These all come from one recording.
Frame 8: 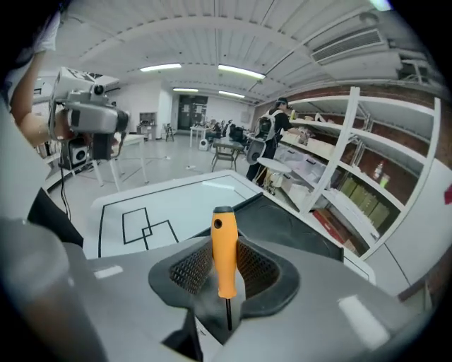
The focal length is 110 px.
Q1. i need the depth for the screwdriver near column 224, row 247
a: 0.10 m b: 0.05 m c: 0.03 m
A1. a

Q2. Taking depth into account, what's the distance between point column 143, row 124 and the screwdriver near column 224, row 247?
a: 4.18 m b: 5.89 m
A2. b

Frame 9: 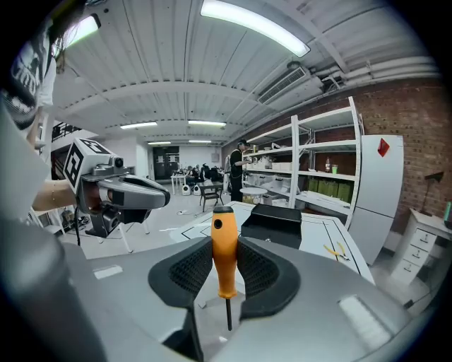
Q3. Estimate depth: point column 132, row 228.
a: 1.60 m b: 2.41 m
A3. a

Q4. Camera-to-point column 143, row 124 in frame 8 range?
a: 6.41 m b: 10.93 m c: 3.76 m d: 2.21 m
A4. c

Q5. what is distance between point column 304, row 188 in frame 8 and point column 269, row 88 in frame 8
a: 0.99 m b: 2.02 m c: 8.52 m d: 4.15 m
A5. d

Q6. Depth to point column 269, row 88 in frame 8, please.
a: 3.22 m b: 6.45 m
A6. a

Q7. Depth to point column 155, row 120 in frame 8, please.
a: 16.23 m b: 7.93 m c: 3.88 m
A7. c

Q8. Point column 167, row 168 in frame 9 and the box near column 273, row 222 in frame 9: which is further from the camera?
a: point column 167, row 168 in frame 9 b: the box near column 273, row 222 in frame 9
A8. a

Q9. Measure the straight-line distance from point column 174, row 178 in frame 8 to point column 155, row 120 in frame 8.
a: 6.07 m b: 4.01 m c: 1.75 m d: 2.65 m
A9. b

